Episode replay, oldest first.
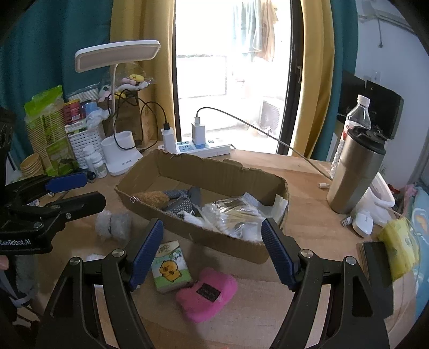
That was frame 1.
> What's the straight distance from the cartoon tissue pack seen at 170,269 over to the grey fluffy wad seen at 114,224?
It comes to 11.6 cm.
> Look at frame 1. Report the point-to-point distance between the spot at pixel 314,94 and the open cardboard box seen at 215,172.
approx 77.5 cm
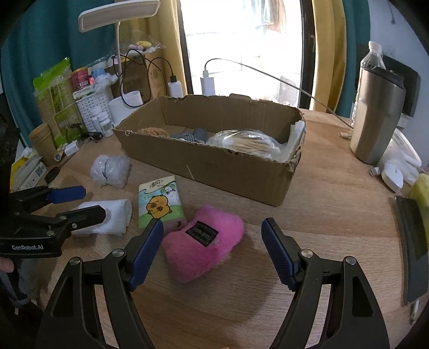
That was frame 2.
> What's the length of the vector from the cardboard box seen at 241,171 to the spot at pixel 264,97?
That's roughly 205.8 cm.
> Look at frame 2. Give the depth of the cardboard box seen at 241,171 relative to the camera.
Its depth is about 14.9 cm.
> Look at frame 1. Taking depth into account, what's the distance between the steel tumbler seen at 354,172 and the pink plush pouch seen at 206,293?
approx 28.7 cm
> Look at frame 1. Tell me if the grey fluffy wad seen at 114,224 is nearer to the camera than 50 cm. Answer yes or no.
Yes
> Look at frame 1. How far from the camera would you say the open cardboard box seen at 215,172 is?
Estimated at 29.2 cm.
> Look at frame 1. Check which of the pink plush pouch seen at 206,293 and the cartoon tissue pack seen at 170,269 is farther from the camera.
The cartoon tissue pack sits farther back.
